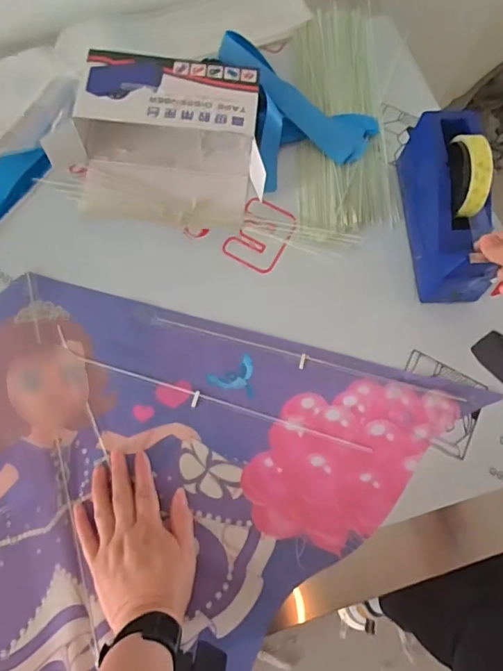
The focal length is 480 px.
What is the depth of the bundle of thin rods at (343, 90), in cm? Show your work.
Edges: (320, 10), (349, 233)
Physical size ≈ 30.9 cm
Size in the image = sqrt((349 - 320)^2 + (233 - 10)^2) = 225 px
Depth = focal length * physical size / size in the image = 480 * 30.9 / 225 = 65.9 cm
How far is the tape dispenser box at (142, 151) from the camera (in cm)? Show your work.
Edges: (46, 147), (258, 147)
Physical size ≈ 25.8 cm
Size in the image = 258 - 46 = 212 px
Depth = focal length * physical size / size in the image = 480 * 25.8 / 212 = 58.4 cm
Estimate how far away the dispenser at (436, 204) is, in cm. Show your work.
Edges: (436, 110), (459, 303)
Physical size ≈ 22.1 cm
Size in the image = sqrt((459 - 436)^2 + (303 - 110)^2) = 194 px
Depth = focal length * physical size / size in the image = 480 * 22.1 / 194 = 54.7 cm
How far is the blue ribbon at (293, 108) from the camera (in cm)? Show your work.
Edges: (222, 38), (276, 190)
Physical size ≈ 21.4 cm
Size in the image = sqrt((276 - 222)^2 + (190 - 38)^2) = 161 px
Depth = focal length * physical size / size in the image = 480 * 21.4 / 161 = 63.8 cm
